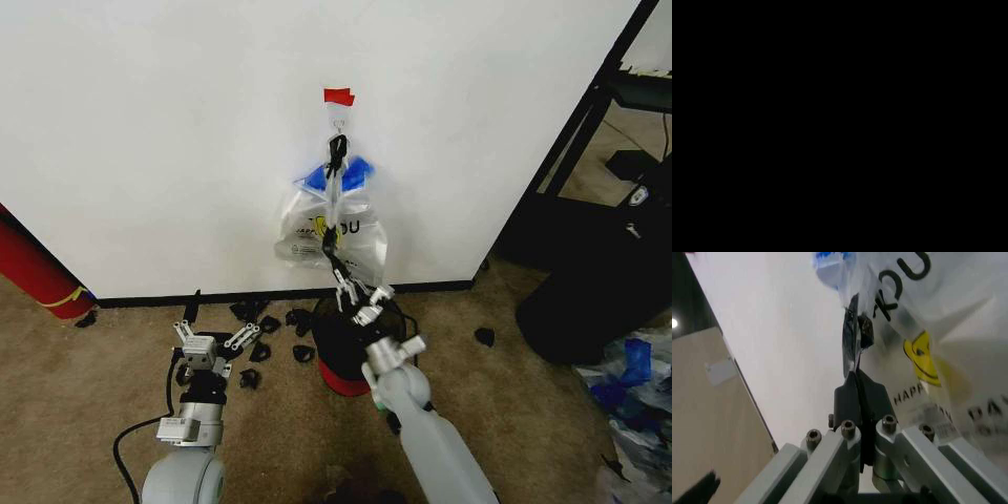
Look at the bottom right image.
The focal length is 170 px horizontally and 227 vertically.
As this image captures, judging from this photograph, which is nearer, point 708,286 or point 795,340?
point 795,340

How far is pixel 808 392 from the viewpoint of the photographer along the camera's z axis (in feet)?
1.830

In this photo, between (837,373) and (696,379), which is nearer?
(837,373)

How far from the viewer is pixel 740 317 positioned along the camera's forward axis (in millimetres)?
730

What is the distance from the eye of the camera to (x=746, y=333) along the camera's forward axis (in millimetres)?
731

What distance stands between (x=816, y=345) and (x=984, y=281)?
1.195 ft

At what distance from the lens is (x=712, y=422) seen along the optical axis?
70.20 inches

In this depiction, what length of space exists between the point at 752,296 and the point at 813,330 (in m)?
0.318

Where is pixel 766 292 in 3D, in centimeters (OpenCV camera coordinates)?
(-23.6, -21.6, 56.0)

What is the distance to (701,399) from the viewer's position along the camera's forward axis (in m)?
1.786

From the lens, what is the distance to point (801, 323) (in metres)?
0.493

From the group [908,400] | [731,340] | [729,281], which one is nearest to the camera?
[908,400]

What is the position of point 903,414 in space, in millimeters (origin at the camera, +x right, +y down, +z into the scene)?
(127, 51, 327)

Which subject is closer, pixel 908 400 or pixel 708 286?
pixel 908 400

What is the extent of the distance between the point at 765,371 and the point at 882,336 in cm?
56.9

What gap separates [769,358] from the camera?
66.4 centimetres

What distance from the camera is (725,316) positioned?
0.825m

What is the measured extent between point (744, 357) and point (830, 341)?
22.69 inches

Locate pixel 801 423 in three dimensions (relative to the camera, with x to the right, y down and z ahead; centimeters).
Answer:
(-13.9, 12.6, 64.3)

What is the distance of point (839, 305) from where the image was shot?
1.281 ft

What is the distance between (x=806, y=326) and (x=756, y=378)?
0.435 meters

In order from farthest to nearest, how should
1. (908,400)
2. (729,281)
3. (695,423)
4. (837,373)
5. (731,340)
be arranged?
(695,423) → (731,340) → (729,281) → (837,373) → (908,400)

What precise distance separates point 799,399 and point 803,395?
0.113 feet
